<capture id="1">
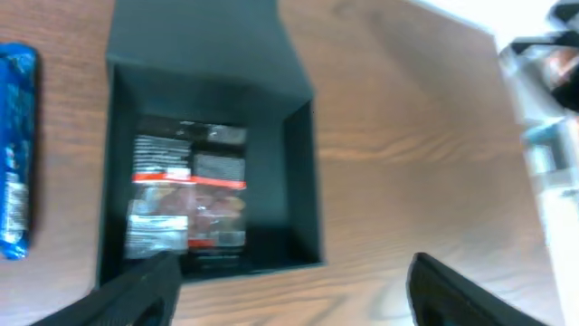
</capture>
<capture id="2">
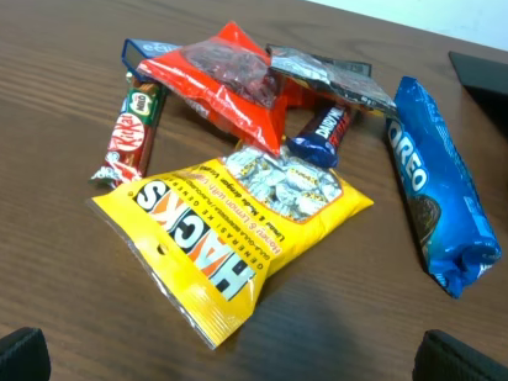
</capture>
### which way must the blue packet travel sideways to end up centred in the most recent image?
Right.

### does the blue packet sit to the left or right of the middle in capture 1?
Left.

